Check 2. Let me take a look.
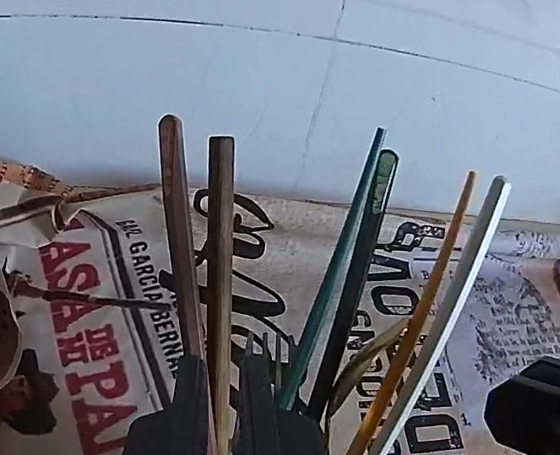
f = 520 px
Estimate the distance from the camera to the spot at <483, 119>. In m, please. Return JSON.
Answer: {"result_m": 0.35}
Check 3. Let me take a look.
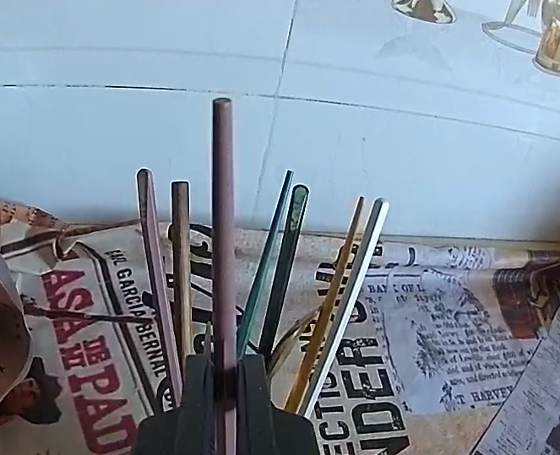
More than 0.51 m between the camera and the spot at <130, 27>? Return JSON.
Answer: {"result": false}
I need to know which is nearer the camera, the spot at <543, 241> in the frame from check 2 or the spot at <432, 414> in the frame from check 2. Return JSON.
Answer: {"result": "spot at <432, 414> in the frame from check 2"}
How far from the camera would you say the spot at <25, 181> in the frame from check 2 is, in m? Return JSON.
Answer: {"result_m": 0.31}
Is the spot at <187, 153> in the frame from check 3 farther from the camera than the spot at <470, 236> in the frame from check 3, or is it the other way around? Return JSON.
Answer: {"result": "spot at <470, 236> in the frame from check 3"}
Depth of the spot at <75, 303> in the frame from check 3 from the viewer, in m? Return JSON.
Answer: {"result_m": 0.41}
